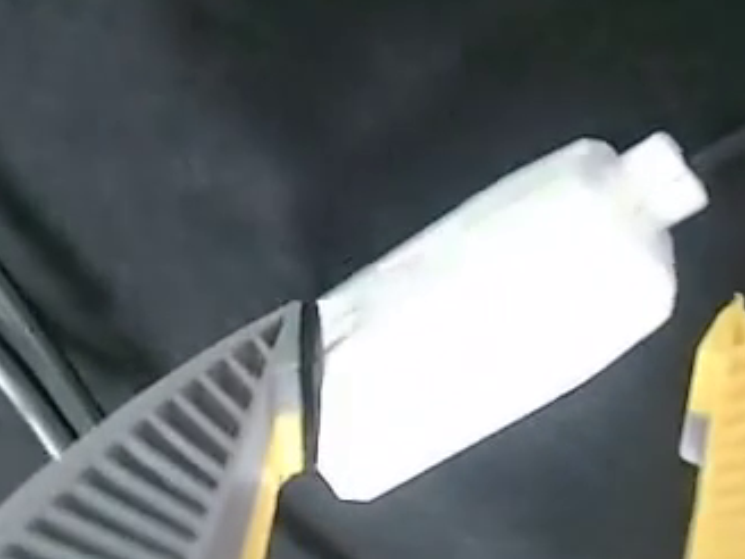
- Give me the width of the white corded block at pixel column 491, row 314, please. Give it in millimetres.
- 27 millimetres
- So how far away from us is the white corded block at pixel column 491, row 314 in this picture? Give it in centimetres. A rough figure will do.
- 12 centimetres
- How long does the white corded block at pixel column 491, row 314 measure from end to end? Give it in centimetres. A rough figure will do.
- 6 centimetres
